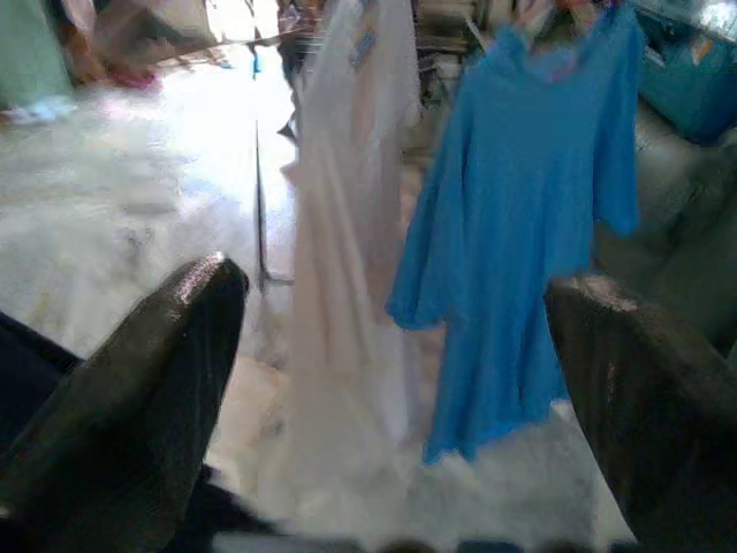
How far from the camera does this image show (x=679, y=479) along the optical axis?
0.066 meters

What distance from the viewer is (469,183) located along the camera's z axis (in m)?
0.479

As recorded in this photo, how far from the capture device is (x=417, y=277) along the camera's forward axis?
535 millimetres

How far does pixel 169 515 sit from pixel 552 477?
0.932 m

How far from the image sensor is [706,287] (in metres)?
0.915

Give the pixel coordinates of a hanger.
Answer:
(475, 32)

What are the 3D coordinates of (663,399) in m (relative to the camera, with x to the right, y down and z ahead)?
(0.041, 0.017, 0.066)

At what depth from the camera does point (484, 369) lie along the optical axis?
0.638 m

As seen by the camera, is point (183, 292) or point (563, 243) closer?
point (183, 292)

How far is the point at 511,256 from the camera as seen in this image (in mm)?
560

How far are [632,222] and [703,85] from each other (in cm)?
48.2

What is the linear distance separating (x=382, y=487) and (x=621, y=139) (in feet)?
2.207

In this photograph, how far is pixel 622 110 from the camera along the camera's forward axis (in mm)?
590

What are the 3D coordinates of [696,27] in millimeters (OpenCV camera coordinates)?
(680, -513, 976)

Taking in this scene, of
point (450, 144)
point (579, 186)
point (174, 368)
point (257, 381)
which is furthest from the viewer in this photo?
point (257, 381)

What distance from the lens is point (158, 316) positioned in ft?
0.241

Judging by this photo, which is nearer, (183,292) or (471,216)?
(183,292)

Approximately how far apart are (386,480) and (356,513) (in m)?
0.077
